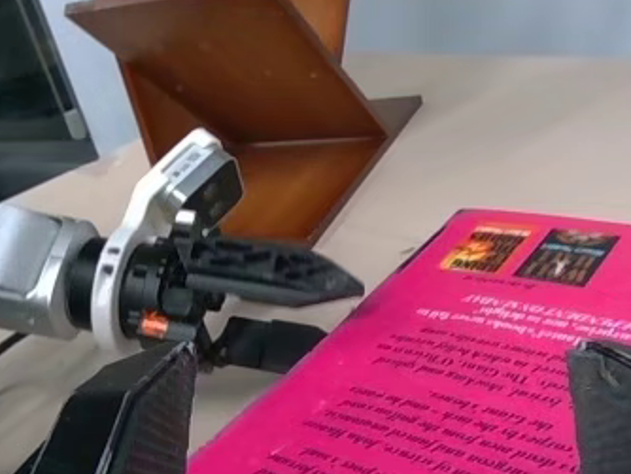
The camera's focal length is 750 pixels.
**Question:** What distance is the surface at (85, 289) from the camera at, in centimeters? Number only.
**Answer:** 35.6

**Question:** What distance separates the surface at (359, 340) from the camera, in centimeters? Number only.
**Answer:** 32.5

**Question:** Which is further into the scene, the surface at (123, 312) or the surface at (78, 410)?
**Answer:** surface at (123, 312)

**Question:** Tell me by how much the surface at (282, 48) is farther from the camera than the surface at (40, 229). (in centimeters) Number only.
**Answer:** 19.5

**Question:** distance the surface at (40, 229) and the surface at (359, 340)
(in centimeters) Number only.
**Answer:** 17.1

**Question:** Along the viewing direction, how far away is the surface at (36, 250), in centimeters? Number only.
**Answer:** 36.4

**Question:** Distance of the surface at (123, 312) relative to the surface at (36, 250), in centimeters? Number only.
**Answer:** 5.8

